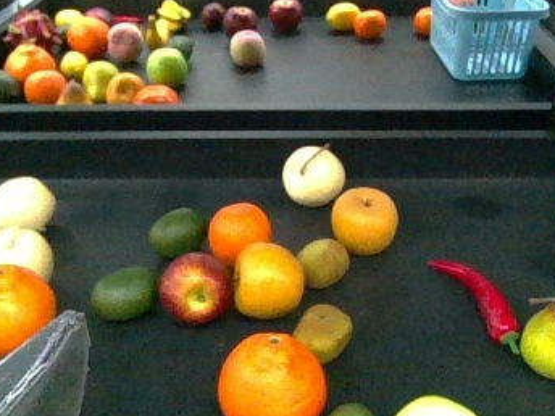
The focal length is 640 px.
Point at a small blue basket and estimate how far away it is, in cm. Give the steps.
Location: (479, 39)
Opposite edges: (433, 15), (547, 8)
Size in the image = sqrt((547 - 433)^2 + (15 - 8)^2) = 114 px
True size: about 25.2 cm
Distance from the camera = focal length * true size / size in the image = 640 * 25.2 / 114 = 141.5 cm
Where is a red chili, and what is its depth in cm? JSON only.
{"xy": [494, 307], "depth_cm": 72.3}
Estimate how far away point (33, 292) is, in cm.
68.2
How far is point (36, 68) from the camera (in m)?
1.26
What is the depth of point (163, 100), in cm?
119.2
